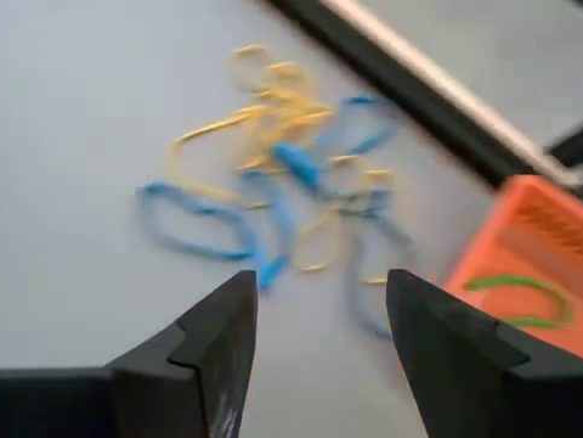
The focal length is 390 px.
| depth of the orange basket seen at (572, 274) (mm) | 228 |
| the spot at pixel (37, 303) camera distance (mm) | 225 |
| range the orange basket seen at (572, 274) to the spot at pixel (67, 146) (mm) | 318 |
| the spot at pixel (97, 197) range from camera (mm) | 244 |
